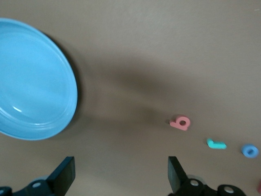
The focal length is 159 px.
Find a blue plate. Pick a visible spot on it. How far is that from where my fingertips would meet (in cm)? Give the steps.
Where the fingertips would meet: pixel (121, 159), depth: about 16.4 cm
Blue plate: pixel (34, 81), depth: about 27.0 cm
Forward = object depth - fingertip depth = 27.0 - 16.4 = 10.6 cm
Right of the fingertips: about -15.7 cm
Down from the fingertips: about -9.4 cm
Straight-line distance = sqrt(forward^2 + right^2 + down^2) = sqrt(10.6^2 + (-15.7)^2 + (-9.4)^2) = 21.1 cm
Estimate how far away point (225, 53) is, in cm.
24.2
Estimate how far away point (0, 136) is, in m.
0.319
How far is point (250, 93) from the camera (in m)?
0.260
